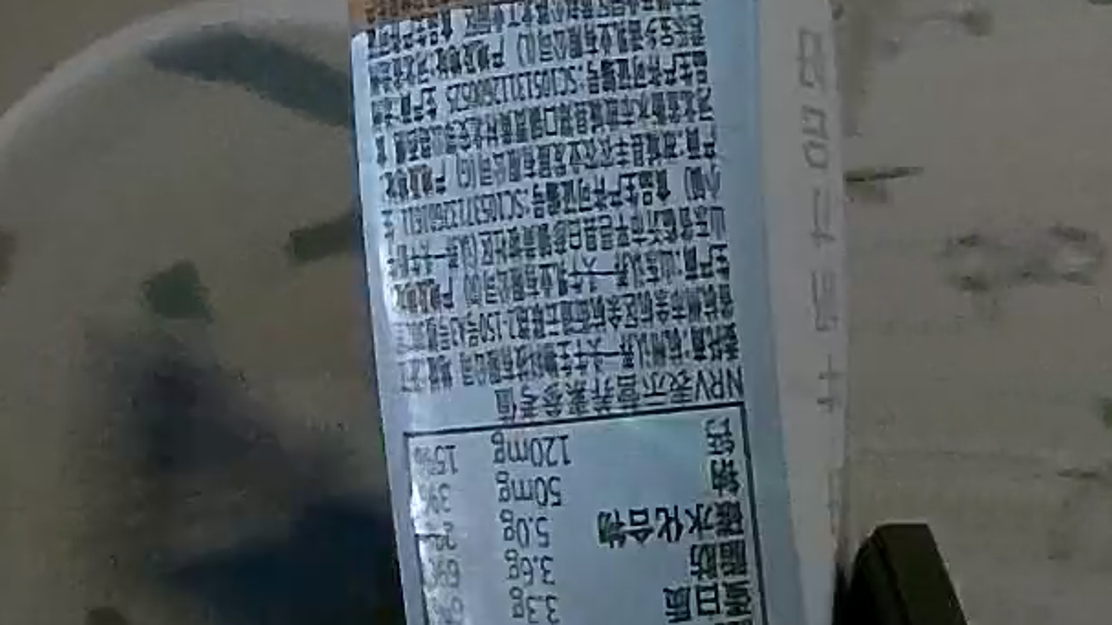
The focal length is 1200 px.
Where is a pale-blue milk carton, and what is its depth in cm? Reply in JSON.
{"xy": [599, 250], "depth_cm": 9.2}
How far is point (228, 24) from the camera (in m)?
0.277
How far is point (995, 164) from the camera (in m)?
0.192
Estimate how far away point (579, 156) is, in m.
0.092
